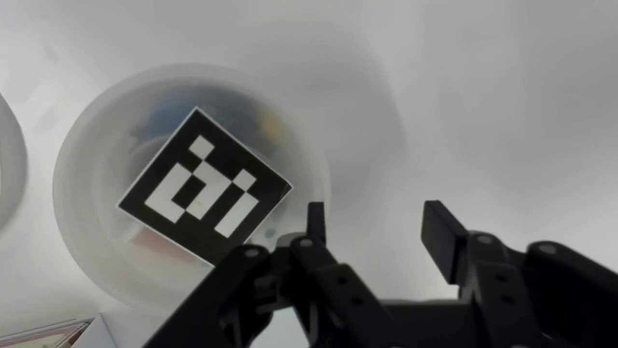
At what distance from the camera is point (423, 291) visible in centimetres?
27.8

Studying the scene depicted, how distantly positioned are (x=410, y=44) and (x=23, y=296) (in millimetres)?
331

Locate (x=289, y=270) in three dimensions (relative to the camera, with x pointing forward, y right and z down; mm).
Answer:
(117, -7, 31)

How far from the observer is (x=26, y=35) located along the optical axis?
0.218m

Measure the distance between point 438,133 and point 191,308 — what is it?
0.203m

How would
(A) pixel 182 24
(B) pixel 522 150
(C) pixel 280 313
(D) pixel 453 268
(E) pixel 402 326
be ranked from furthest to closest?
1. (C) pixel 280 313
2. (B) pixel 522 150
3. (A) pixel 182 24
4. (D) pixel 453 268
5. (E) pixel 402 326

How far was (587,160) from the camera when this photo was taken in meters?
0.253

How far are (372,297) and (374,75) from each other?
0.173 metres

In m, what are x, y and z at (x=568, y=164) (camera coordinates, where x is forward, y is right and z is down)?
(0.253, 0.183, -0.009)

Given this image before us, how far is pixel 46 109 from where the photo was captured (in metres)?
0.230

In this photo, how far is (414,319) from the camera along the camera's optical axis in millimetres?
89

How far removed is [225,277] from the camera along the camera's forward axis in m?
0.105

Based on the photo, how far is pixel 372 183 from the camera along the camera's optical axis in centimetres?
25.2

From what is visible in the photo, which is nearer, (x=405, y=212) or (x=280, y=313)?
(x=405, y=212)

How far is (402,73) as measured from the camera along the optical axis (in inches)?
9.13

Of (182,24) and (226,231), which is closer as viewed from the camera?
(226,231)

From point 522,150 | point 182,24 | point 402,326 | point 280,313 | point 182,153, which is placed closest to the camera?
point 402,326

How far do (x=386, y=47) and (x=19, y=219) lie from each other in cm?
27.8

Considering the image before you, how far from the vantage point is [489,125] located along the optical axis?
0.797ft

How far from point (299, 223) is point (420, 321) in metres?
0.167

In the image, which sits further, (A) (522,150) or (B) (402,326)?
(A) (522,150)

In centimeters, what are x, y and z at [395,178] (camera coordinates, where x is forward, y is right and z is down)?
(25.2, 6.0, 0.1)

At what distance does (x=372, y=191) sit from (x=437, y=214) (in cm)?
10.4
